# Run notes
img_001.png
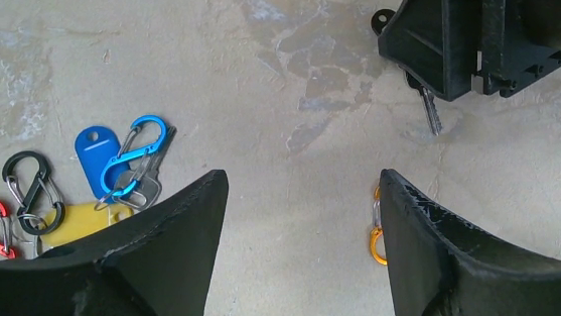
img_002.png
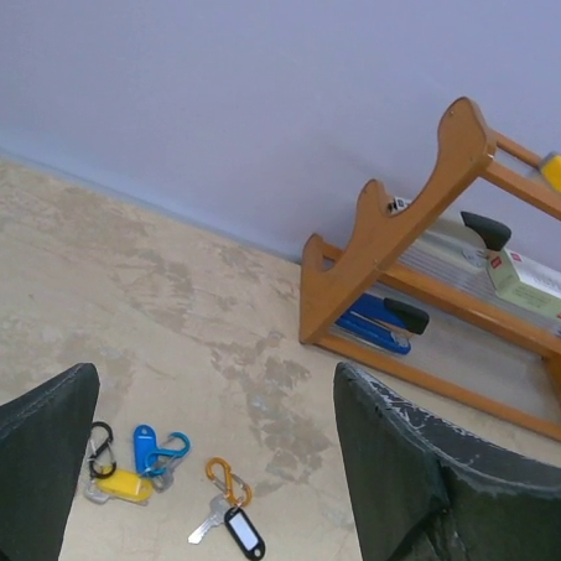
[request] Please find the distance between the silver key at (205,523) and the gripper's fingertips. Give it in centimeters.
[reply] 32
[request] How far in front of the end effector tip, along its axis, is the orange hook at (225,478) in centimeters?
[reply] 9
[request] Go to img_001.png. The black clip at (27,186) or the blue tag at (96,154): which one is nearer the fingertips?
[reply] blue tag
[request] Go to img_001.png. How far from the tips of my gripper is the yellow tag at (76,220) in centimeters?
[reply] 16
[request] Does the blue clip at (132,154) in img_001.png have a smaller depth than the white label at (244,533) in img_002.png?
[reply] yep
